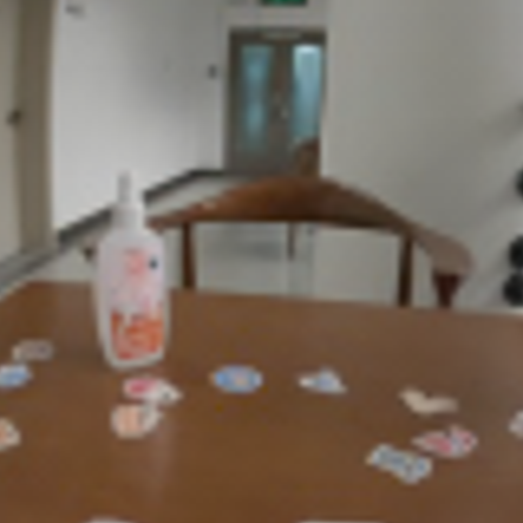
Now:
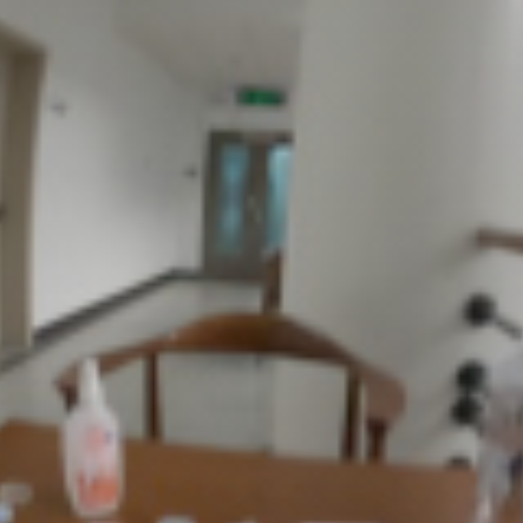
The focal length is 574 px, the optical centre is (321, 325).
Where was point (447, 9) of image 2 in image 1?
out of view
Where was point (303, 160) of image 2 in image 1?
[342, 29]
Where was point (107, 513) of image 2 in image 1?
[150, 363]
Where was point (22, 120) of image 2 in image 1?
[38, 24]
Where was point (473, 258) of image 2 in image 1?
out of view
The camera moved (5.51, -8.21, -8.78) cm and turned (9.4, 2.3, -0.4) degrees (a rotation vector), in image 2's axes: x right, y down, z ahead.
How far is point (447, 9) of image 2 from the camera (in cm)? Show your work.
Match in image 1: out of view, so can't triangulate
Depth ≈ 137.8 cm
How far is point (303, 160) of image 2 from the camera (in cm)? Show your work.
Match in image 1: (342, 29)
Lens distortion: too large to triangulate
Depth ≈ 161.9 cm
